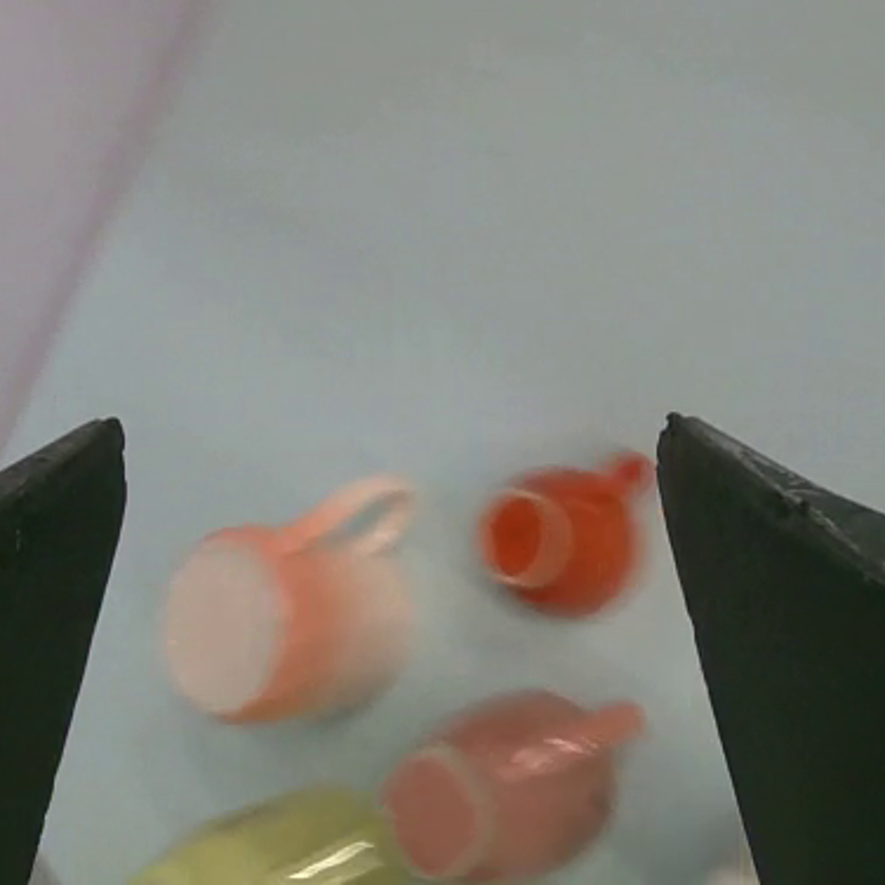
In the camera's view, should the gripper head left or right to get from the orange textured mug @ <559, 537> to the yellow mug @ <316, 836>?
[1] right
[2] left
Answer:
2
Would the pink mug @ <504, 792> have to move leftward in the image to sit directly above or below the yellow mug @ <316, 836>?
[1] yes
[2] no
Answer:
1
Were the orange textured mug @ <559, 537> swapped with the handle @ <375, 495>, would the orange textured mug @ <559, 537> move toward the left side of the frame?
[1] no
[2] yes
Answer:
2
